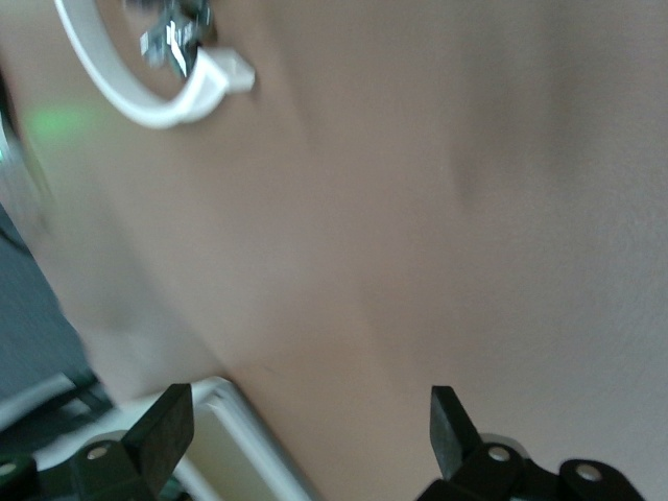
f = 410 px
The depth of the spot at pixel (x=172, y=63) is 25.9 cm.
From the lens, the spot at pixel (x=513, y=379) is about 24.5 cm away.
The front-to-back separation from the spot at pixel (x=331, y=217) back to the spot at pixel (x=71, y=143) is 14.6 cm.
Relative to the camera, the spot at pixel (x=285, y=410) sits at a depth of 41.7 cm.
